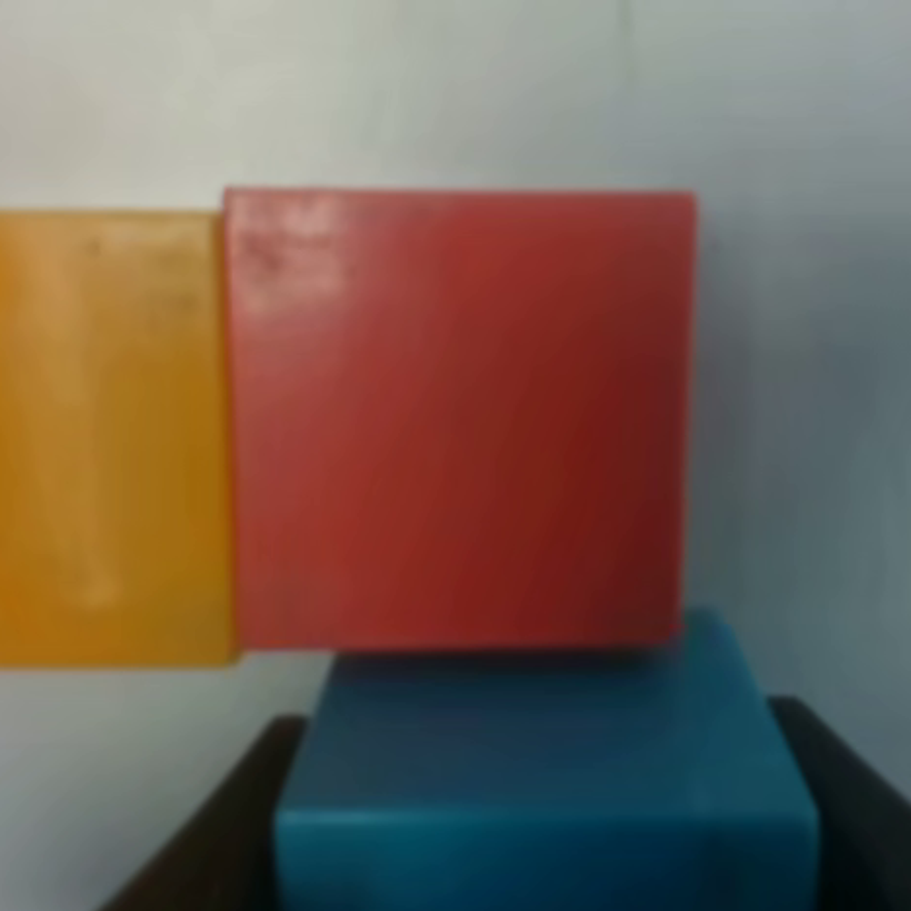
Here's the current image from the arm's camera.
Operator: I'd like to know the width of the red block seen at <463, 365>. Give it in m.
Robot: Approximately 0.039 m.
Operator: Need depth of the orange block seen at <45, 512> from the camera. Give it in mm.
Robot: I'd say 105 mm.
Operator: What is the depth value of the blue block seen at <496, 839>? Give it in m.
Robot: 0.099 m, roughly.
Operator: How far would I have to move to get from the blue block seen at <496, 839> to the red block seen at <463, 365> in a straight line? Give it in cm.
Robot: It's about 4.0 cm.
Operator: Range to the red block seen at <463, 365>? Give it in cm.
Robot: That's 10.1 cm.
